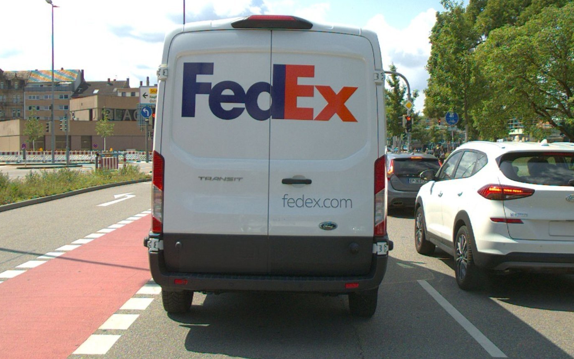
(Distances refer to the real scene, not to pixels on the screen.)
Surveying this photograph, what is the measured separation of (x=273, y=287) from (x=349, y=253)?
637mm

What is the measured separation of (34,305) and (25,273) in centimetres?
193

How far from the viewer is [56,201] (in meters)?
18.4

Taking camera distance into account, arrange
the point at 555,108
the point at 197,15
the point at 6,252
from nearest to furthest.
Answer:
the point at 197,15 → the point at 6,252 → the point at 555,108

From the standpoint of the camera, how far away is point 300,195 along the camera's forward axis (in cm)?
528

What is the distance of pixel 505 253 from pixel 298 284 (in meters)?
2.81

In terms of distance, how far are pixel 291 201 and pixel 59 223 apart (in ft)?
30.1

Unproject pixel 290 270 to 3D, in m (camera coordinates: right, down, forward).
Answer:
(0.03, 0.67, 5.26)

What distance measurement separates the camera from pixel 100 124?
243 ft

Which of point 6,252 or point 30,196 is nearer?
point 6,252

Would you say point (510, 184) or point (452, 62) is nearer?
point (510, 184)

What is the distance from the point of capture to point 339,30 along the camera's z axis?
541 centimetres

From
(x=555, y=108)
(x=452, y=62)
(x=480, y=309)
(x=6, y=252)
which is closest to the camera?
(x=480, y=309)

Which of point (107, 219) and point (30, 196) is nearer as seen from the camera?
point (107, 219)

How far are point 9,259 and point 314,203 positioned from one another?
5717 millimetres

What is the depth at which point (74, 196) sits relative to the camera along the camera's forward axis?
19900 millimetres

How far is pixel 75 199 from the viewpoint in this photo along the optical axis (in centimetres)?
1919

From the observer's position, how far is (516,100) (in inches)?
1445

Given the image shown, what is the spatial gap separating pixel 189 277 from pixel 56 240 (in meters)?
6.50

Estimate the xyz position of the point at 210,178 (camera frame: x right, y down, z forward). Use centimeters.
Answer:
(-60, -1, 528)

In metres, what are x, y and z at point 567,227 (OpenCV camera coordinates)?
(2.87, 0.47, 6.86)

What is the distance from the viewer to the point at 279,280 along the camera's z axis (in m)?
5.22

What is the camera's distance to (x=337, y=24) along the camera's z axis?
5.39 m
